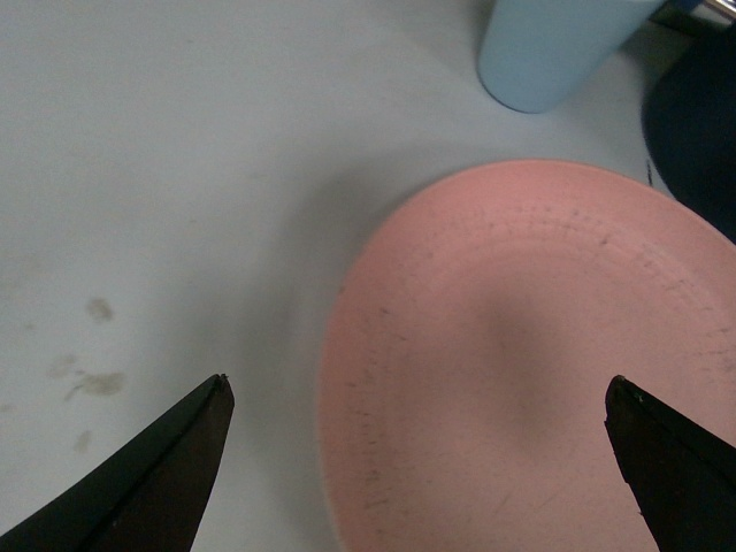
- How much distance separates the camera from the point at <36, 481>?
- 16.2 cm
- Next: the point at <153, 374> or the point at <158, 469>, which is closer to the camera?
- the point at <158, 469>
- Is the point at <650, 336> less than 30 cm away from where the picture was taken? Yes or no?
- yes
